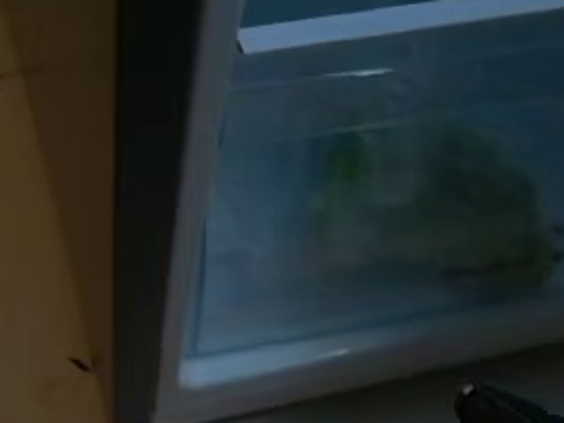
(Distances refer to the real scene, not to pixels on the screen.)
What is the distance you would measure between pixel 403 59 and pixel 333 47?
0.030 m

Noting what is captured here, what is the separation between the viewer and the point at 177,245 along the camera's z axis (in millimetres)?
331

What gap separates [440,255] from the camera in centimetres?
45.0

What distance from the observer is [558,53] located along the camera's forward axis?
33.8 cm

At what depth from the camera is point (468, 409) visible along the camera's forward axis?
10.7 cm

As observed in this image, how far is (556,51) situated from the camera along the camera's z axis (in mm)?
337

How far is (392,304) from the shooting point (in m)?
0.475

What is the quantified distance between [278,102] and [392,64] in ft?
0.135

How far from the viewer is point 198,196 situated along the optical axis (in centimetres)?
30.9

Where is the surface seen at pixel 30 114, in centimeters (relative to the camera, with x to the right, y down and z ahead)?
(-20.8, -8.1, 69.6)

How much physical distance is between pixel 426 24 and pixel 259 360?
8.75 inches

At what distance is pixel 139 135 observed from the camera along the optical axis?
0.894ft

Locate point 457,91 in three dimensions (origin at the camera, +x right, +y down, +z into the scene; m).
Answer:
(0.064, -0.043, 0.336)

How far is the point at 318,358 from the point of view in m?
0.476

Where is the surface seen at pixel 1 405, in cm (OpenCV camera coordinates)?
(-17.6, 12.1, 50.6)

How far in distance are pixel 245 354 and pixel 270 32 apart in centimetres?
21.9
